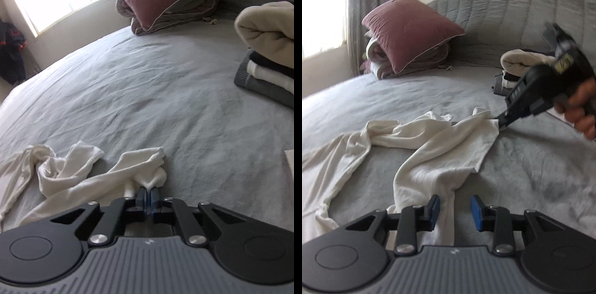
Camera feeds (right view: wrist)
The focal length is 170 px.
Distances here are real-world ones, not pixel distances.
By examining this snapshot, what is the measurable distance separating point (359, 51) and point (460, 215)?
2390mm

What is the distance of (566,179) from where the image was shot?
16.9 cm

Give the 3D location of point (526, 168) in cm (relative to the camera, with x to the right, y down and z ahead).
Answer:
(9.5, 2.6, 19.2)

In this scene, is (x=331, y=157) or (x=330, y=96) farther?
(x=330, y=96)

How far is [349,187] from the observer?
184mm

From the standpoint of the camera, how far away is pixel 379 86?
2.263 ft

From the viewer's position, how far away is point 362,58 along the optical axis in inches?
70.58

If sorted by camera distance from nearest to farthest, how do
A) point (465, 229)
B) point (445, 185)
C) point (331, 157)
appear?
point (465, 229) < point (445, 185) < point (331, 157)

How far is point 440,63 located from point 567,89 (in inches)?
37.20

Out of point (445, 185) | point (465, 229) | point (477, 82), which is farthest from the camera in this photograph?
point (477, 82)

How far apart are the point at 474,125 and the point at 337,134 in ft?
0.962

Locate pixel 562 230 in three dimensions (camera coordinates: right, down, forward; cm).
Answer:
(5.7, 4.1, 6.3)

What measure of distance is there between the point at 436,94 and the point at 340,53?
220.1 cm

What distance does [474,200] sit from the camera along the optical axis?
126mm

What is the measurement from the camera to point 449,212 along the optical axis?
14.4 centimetres

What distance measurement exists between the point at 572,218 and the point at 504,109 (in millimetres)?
289

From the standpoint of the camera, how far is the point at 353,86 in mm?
835

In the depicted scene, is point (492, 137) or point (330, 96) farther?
point (330, 96)

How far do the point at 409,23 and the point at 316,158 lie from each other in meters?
0.778

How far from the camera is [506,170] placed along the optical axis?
0.191m

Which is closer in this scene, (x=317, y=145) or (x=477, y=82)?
(x=317, y=145)

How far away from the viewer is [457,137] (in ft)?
0.781

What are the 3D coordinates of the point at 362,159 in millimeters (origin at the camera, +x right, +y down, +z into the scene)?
(-124, 16, 220)
